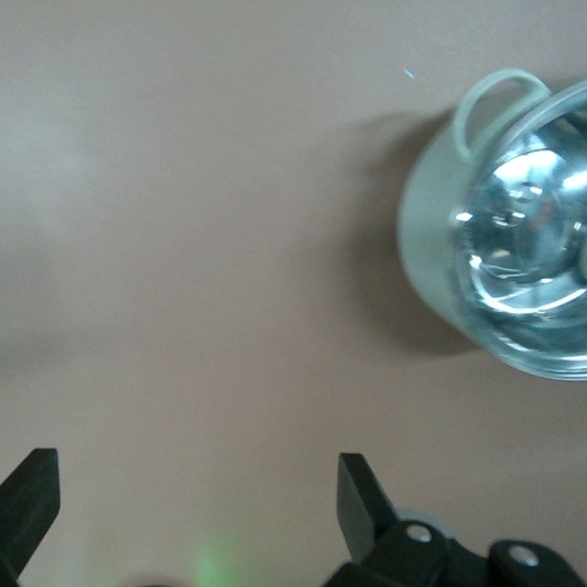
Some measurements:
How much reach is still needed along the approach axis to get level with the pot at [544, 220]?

approx. 11.4 inches

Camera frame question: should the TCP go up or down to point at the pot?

up

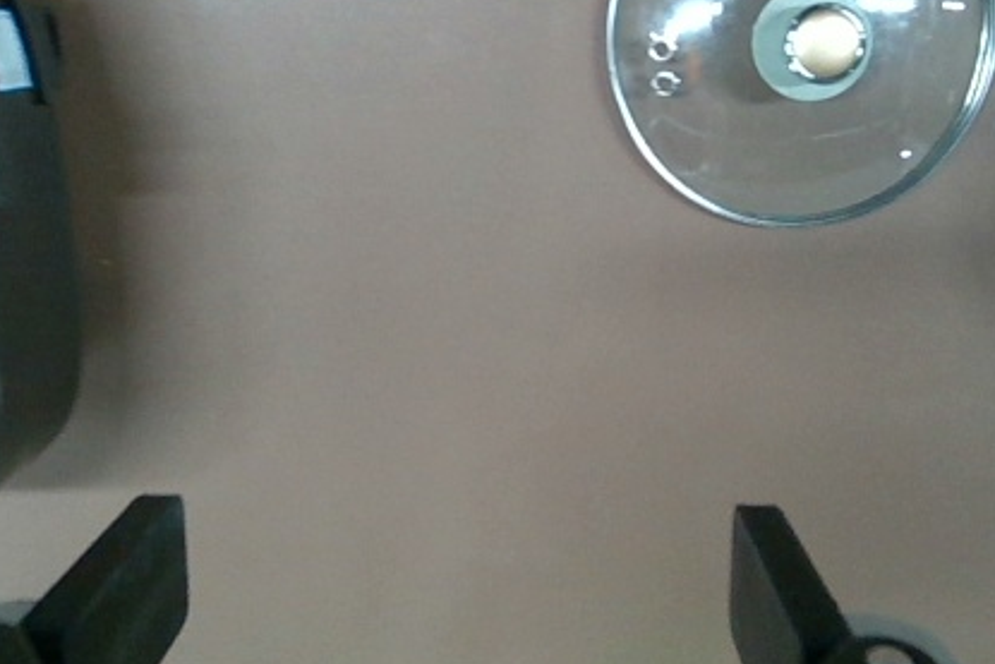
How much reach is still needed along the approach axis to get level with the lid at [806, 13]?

approx. 14.7 inches

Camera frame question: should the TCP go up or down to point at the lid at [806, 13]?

up

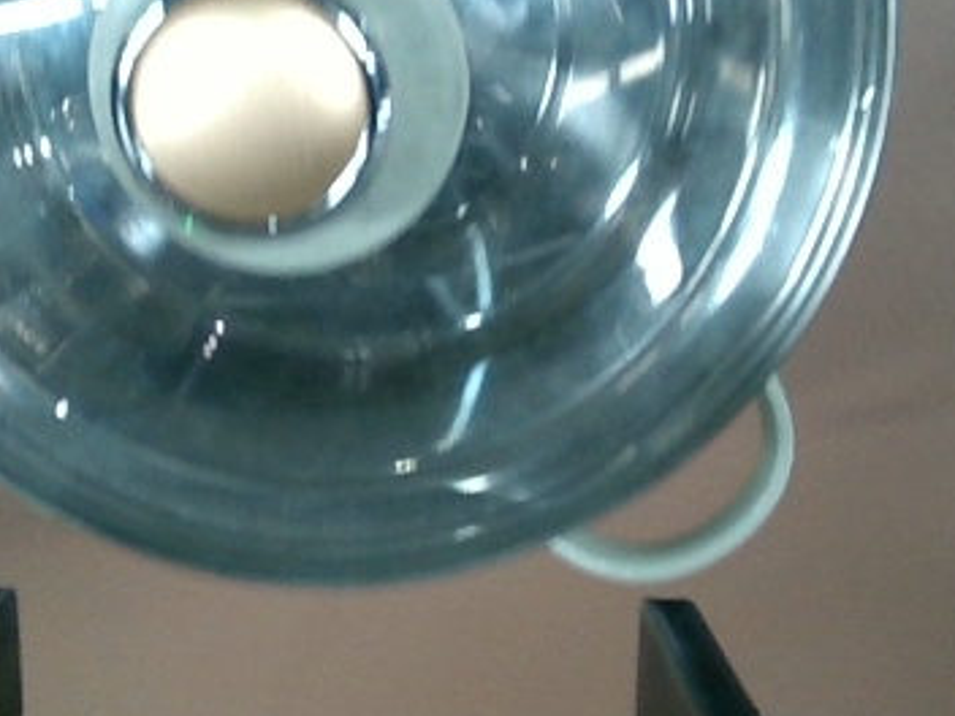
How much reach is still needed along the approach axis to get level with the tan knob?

approx. 0.3 inches

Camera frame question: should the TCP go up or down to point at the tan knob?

up

